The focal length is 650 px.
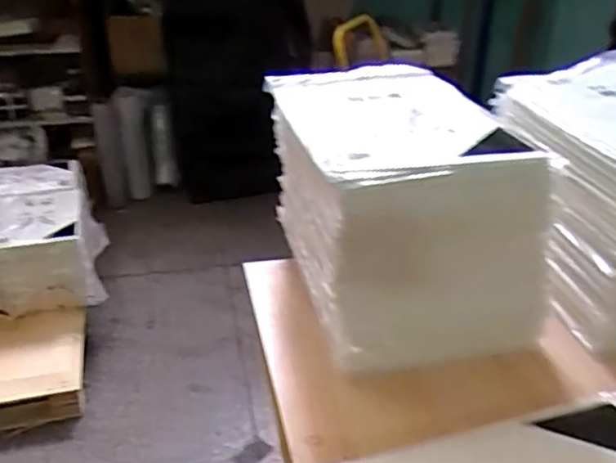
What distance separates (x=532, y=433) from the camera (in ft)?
2.249

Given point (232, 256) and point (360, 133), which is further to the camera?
point (232, 256)

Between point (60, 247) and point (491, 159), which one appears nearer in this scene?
point (491, 159)

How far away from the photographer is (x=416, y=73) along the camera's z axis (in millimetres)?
1139

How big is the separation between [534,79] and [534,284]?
1.551 feet

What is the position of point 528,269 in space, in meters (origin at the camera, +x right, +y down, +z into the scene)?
(0.278, 0.048, 0.819)

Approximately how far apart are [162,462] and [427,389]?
1186 mm

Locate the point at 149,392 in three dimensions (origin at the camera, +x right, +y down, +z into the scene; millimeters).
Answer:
(-493, 498, 2020)

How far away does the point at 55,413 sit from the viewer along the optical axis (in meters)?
1.918

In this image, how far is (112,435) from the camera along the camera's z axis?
186.5 centimetres

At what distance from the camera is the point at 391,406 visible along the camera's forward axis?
0.795 m

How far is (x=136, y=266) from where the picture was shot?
9.053ft

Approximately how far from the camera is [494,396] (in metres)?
0.839

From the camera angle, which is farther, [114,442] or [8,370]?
[8,370]

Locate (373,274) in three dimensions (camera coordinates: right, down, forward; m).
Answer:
(0.085, 0.055, 0.837)

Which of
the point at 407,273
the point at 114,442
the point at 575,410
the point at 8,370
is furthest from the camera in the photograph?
the point at 8,370

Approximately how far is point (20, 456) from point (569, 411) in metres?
1.602

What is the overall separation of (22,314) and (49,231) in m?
0.287

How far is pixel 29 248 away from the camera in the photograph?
2101mm

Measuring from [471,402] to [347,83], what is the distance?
1.888 ft

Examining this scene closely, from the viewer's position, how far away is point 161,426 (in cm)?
188.4

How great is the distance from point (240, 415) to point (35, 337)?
0.738m

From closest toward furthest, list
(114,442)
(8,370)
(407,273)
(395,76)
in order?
(407,273)
(395,76)
(114,442)
(8,370)
